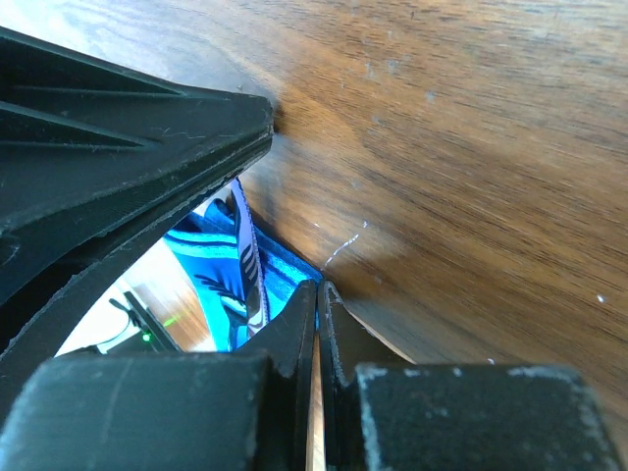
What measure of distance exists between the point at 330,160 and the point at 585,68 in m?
0.069

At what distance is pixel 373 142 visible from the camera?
4.02 inches

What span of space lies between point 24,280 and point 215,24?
98 mm

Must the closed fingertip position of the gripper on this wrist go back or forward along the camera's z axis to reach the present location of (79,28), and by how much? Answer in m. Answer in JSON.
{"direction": "forward", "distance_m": 0.081}

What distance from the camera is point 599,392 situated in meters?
0.086

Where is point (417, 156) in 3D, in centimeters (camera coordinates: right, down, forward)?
(2.3, -2.1, 9.4)

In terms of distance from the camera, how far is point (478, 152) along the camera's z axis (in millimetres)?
82

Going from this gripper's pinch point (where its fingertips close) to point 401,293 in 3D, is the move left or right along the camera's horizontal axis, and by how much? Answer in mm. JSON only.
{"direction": "right", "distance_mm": 26}

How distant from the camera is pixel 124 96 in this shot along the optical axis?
4.47 inches

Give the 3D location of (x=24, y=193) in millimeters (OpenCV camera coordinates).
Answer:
(-69, -11, 89)

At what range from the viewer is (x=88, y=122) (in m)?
0.106

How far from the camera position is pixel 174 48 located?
0.157m

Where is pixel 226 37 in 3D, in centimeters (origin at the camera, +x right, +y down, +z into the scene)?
(-3.2, -6.8, 12.8)

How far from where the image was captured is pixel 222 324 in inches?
9.06

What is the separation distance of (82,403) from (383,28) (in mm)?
87

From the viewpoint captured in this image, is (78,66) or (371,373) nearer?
(371,373)

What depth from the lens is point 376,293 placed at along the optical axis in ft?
0.430

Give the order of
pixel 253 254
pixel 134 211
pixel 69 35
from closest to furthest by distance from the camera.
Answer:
pixel 134 211 → pixel 253 254 → pixel 69 35

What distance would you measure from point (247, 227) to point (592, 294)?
115 millimetres

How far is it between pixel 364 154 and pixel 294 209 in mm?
46

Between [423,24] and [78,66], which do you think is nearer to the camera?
[423,24]

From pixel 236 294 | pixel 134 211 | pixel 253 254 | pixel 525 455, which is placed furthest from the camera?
pixel 236 294

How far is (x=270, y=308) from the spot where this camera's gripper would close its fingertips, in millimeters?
33

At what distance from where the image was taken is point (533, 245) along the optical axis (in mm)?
82

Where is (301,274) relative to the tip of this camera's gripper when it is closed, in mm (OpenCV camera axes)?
(-7, -5, 4)

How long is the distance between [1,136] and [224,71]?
71 millimetres

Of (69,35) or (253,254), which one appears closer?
(253,254)
